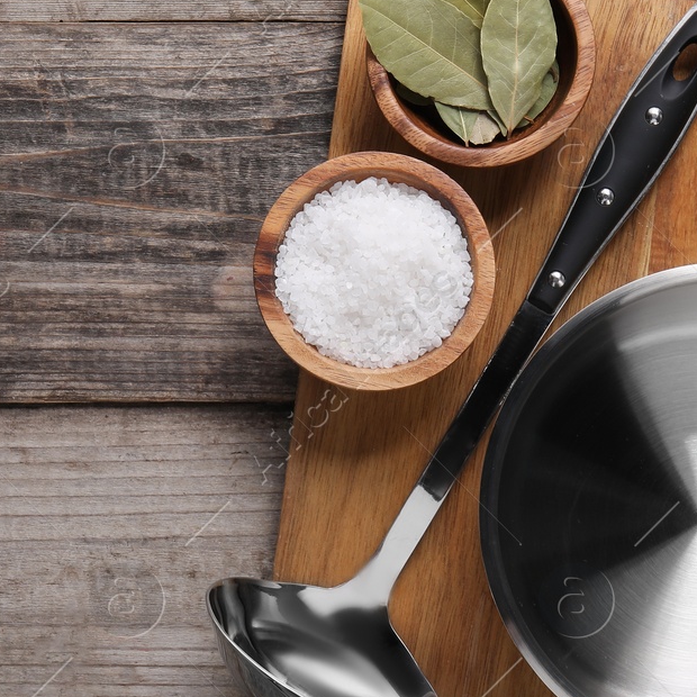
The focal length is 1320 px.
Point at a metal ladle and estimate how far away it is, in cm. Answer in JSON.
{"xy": [349, 622], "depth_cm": 44.8}
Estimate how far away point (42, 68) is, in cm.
49.3
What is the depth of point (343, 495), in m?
0.452
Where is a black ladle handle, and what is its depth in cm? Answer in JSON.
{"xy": [591, 217], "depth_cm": 43.9}
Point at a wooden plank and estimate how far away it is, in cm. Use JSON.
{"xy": [693, 214], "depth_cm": 45.0}
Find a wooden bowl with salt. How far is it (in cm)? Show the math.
Position in the image: (396, 175)
Opposite edges: (297, 361), (450, 178)
Size in pixels = √((450 - 297)² + (361 - 178)²) = 239 px
Physical size ≈ 7.7 cm
Depth = focal length · physical size / size in pixels = 1320 · 7.7 / 239 = 42.5 cm
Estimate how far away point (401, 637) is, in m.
0.451
